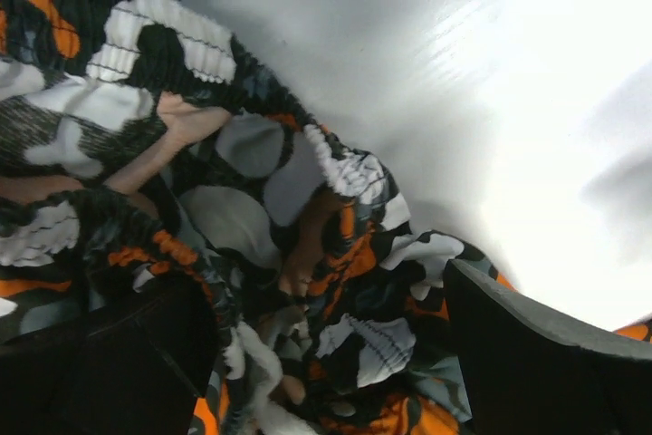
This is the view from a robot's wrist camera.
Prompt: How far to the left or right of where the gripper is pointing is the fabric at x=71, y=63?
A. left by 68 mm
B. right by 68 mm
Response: A

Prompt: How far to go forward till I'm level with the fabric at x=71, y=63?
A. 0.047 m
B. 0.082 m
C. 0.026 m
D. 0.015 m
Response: D

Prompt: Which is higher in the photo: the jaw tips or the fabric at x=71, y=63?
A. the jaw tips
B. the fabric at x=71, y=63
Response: B

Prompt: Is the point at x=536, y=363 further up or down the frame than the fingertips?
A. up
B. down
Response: B

